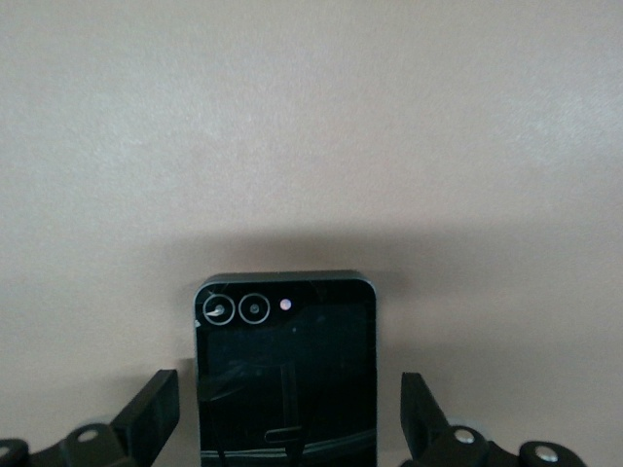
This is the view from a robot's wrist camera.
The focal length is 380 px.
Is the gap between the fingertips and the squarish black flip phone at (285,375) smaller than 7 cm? yes
